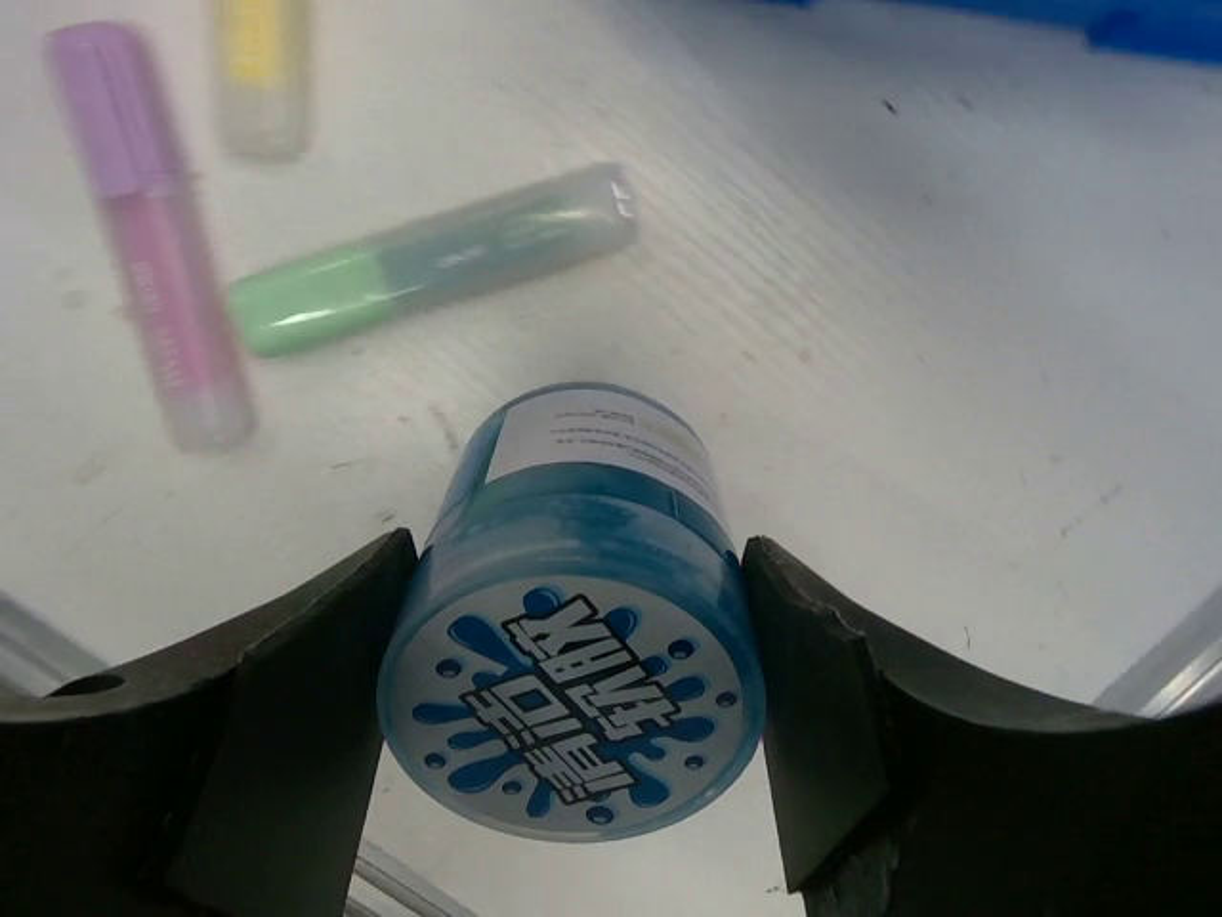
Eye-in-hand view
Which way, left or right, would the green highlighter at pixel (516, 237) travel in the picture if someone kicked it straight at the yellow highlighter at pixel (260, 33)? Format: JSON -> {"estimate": "left"}
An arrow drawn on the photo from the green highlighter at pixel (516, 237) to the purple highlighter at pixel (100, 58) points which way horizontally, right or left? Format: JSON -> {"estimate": "left"}
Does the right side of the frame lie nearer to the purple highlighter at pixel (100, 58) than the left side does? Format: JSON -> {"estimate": "no"}
